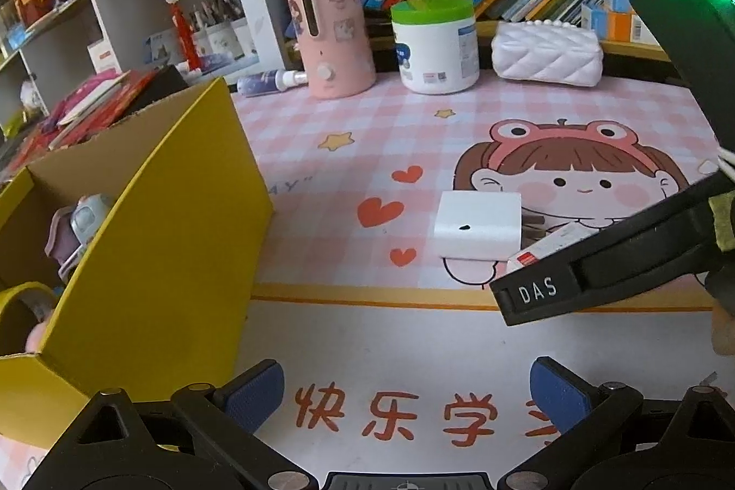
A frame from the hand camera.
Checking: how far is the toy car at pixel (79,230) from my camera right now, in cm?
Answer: 17.4 centimeters
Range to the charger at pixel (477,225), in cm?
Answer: 23.0 centimeters
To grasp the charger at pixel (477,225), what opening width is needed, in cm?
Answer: 5.1 centimeters
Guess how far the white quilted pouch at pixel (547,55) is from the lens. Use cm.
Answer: 37.6 centimeters
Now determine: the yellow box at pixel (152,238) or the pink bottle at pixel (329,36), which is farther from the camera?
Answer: The pink bottle
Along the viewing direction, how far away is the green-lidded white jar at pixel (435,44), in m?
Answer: 0.376 meters
